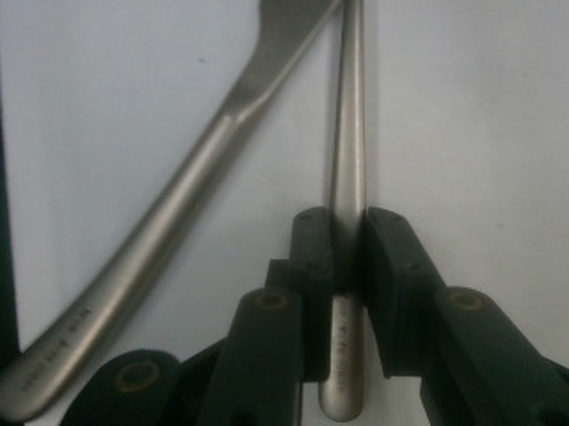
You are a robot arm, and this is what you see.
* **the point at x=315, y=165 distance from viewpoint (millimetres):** 111
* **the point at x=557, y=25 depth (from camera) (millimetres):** 105
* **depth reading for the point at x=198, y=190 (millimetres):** 114
